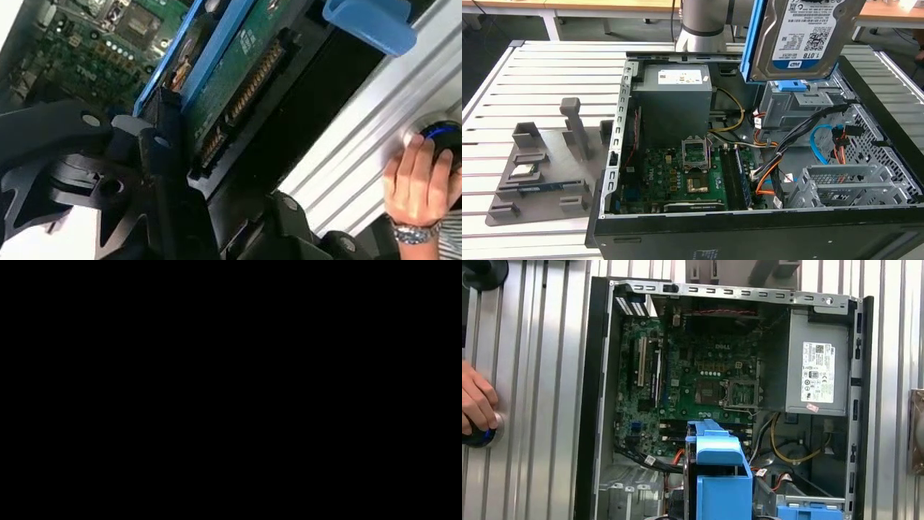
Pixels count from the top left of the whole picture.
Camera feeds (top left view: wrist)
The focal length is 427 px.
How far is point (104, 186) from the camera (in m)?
0.115
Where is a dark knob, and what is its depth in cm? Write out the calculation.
Location: (444, 143)
Opposite edges: (437, 122), (460, 166)
Apparent size = sqrt((460 - 437)^2 + (166 - 122)^2) = 50 px
Actual size ≈ 6.3 cm
Depth = focal length * actual size / apparent size = 427 * 6.3 / 50 = 53.8 cm
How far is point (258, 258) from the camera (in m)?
0.111
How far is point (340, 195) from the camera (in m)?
0.626
